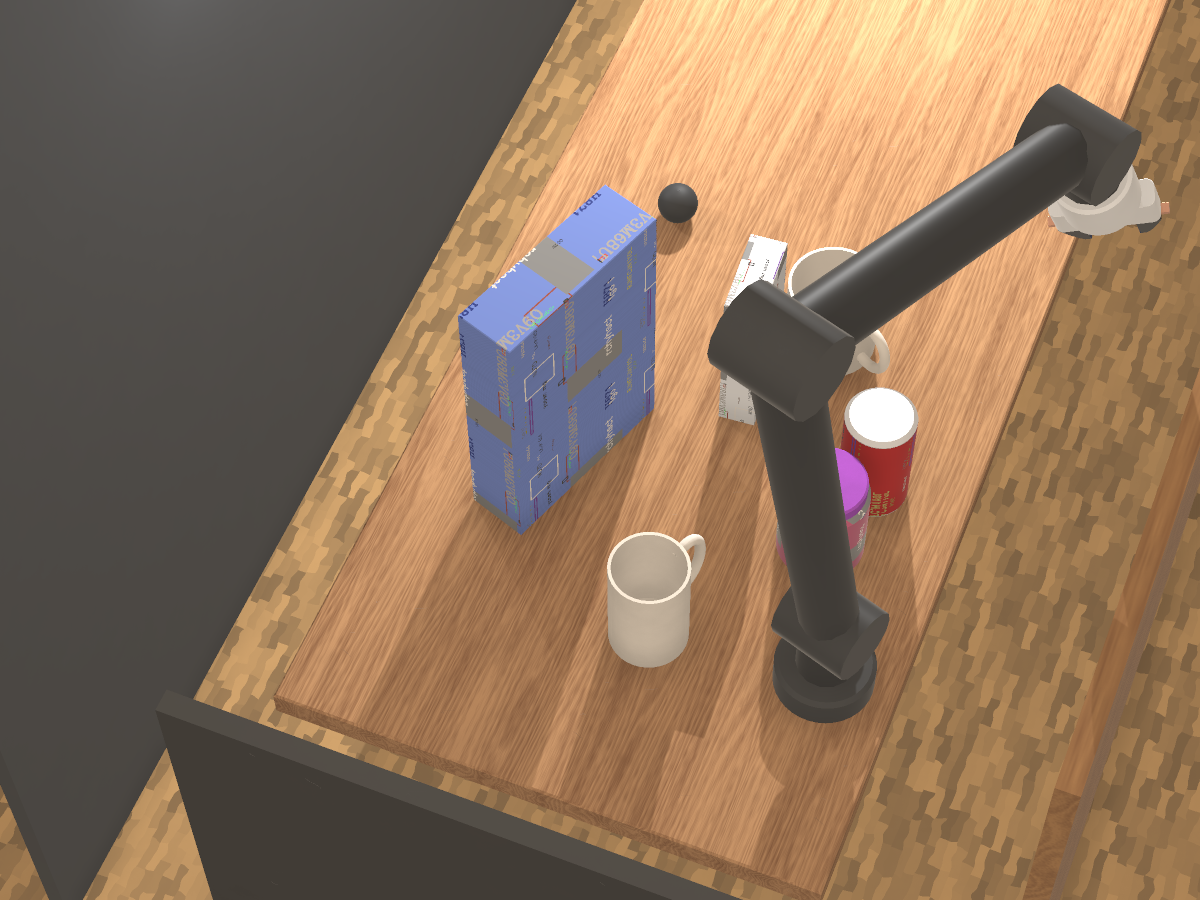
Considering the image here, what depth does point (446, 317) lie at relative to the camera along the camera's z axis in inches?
141.35

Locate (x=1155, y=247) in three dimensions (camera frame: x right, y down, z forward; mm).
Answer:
(742, -270, 3644)

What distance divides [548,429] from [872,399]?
0.958 feet

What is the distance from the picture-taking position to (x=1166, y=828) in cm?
317.3

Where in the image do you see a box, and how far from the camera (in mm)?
(560, 358), 2360 mm

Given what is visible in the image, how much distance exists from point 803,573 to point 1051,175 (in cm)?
37.0

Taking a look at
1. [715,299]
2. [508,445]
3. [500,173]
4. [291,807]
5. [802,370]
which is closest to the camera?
[802,370]

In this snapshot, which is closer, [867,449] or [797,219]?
[867,449]

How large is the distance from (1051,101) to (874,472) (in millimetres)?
439

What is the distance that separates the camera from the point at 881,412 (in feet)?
8.00

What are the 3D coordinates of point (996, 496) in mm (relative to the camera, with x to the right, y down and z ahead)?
(498, 58, 3428)

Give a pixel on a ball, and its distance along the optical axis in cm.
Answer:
(677, 203), 268.4 cm

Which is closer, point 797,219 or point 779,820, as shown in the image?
point 779,820

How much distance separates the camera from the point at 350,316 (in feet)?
11.11

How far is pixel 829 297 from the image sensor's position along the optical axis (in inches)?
74.27

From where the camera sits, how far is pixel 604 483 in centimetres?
254.5

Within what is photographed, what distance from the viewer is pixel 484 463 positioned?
2.46 m

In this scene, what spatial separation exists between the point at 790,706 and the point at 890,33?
0.81 meters

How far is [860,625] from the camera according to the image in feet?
7.55
